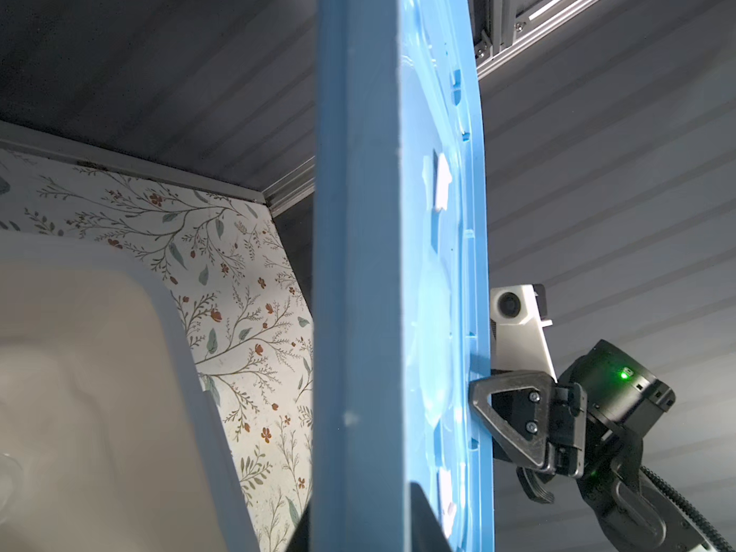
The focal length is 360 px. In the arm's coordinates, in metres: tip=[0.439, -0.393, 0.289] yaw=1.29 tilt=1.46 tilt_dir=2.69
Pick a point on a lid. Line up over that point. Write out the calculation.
Lid: pixel (401, 226)
Where the gripper would land: below the picture
Offset right in the picture ~ -0.054 m
Offset up in the picture ~ 0.014 m
Picture right, in the arm's axes = (cos(yaw), sin(yaw)) = (cos(1.29), sin(1.29)) = (0.277, 0.961)
Picture up, in the arm's axes = (-sin(yaw), cos(yaw)) = (-0.961, 0.277)
Move = offset right * picture right + offset up * picture up = -0.054 * (0.277, 0.961) + 0.014 * (-0.961, 0.277) = (-0.028, -0.048) m
Goal = tip + move = (0.439, -0.393) + (-0.028, -0.048) = (0.411, -0.441) m
Distance to move = sqrt((-0.028)**2 + (-0.048)**2) = 0.056 m
Lined up to begin with (within 0.02 m)? 0.056 >= 0.02, so no
